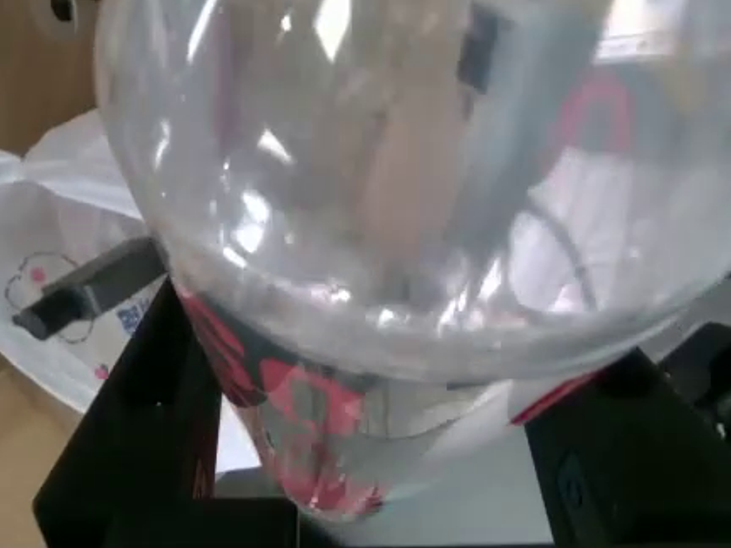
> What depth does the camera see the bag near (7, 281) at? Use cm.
46.6 cm
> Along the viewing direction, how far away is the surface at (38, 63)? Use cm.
46.3 cm
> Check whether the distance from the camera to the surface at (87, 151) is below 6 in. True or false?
False
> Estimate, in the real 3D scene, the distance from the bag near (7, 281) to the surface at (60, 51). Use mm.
209 mm
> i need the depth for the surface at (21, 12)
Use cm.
44.2 cm
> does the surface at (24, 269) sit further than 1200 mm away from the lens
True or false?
False
